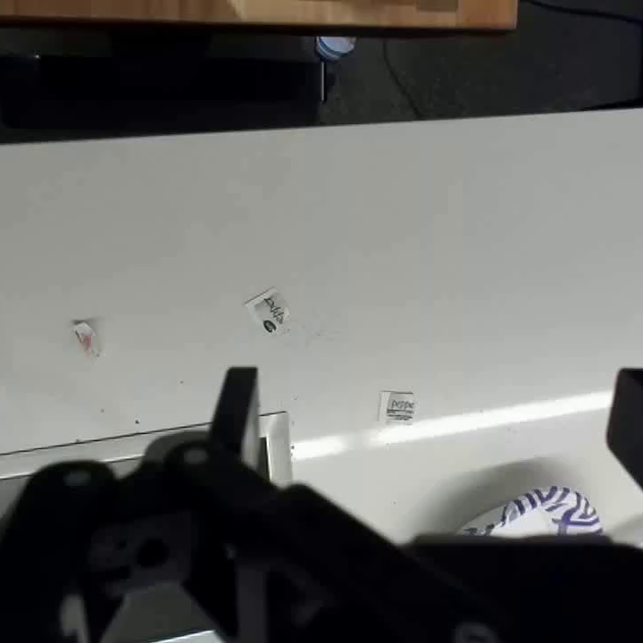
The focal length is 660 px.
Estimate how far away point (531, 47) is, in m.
1.45
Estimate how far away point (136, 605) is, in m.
0.55
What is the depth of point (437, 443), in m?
0.54
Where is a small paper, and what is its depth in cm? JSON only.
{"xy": [267, 306], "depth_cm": 47.6}
